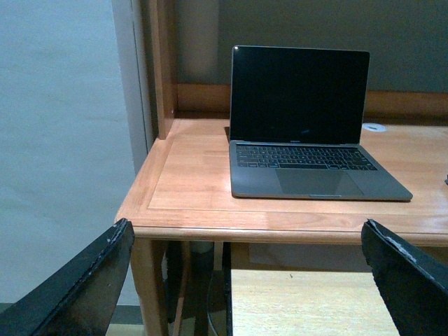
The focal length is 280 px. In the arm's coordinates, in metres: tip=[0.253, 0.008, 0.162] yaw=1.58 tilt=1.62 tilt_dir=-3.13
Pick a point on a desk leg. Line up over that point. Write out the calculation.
Desk leg: pixel (148, 251)
Going straight down, the gripper lands: below the image
Offset right in the image ≈ -0.115 m
Offset up in the image ≈ 0.242 m
Image right, in the arm's axes = (cos(yaw), sin(yaw)) = (cos(1.58), sin(1.58)) = (-0.009, 1.000)
Image up, in the arm's axes = (-sin(yaw), cos(yaw)) = (-1.000, -0.009)
Move = offset right · image right + offset up · image up = -0.115 · (-0.009, 1.000) + 0.242 · (-1.000, -0.009) = (-0.241, -0.117) m
Target = tip + move = (0.253, 0.008) + (-0.241, -0.117) = (0.012, -0.109) m
Length of the move = √((-0.241)² + (-0.117)²) = 0.268 m
Lined up already (within 0.02 m)? 0.268 ≥ 0.02, so no
